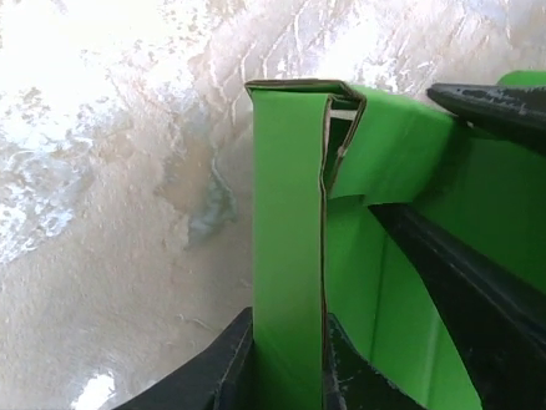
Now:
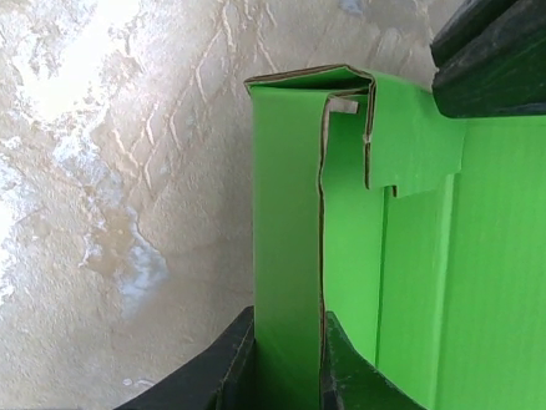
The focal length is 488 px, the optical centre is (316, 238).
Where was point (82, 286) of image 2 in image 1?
[153, 212]
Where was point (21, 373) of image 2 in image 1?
[80, 292]
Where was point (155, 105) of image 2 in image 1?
[252, 44]
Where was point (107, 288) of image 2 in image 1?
[177, 219]
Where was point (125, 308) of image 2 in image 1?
[190, 242]
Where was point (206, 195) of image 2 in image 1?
hidden
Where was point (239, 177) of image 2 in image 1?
hidden
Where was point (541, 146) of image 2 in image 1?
out of view
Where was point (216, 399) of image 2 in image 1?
on the gripper
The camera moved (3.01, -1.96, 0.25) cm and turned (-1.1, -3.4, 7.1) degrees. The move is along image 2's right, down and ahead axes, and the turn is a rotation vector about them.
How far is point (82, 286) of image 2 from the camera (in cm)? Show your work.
Match in image 1: (153, 212)
Lens distortion: small
Without the rotation = (153, 212) rotated by (1.1, 3.4, -7.1) degrees = (182, 221)
Shift in x = 182 - 82 = 100 px
Pixels from centre = 182 - 316 = -134 px
Depth = (focal length × move right - pixels from centre × move ahead) / shift = (488 × 3.01 - (-134) × 0.25) / 100 = (1468.88 - (-33.5)) / 100 = 1502.38 / 100 = 15.0 cm
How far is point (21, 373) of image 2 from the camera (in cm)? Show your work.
Match in image 1: (80, 292)
Lens distortion: small
Without the rotation = (80, 292) rotated by (1.1, 3.4, -7.1) degrees = (123, 307)
Shift in x = 123 - 21 = 102 px
Pixels from centre = 123 - 316 = -193 px
Depth = (focal length × move right - pixels from centre × move ahead) / shift = (488 × 3.01 - (-193) × 0.25) / 102 = (1468.88 - (-48.25)) / 102 = 1517.13 / 102 = 14.9 cm
